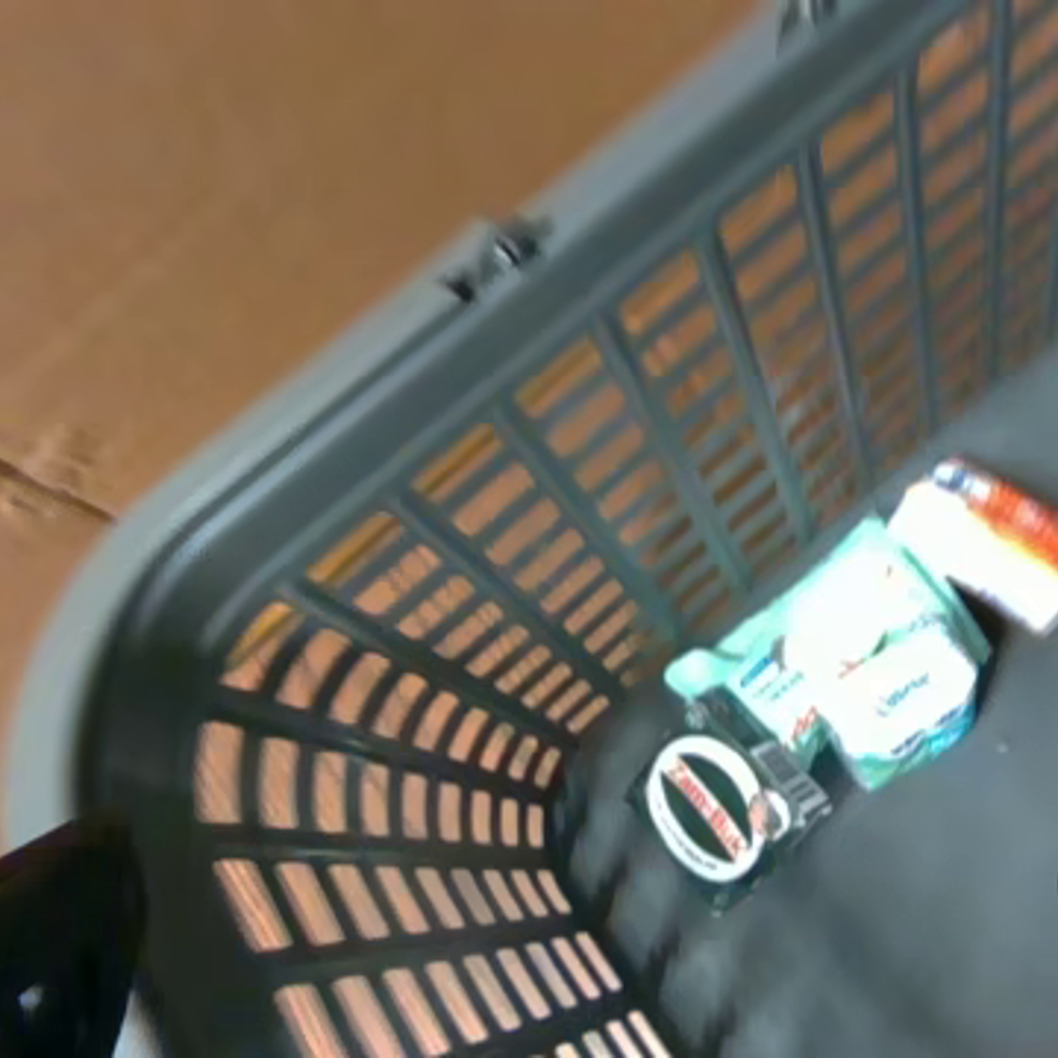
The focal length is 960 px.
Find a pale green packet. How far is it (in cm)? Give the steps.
Pixel: (844, 665)
Endpoints: (771, 733), (957, 594)
Size in the image = √((957 - 771)² + (733 - 594)²) = 232 px
Physical size ≈ 9.3 cm
Depth = focal length × physical size / size in the image = 960 × 9.3 / 232 = 38.5 cm
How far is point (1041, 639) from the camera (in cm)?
39.4
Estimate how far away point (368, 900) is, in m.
0.28
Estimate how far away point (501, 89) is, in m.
0.39
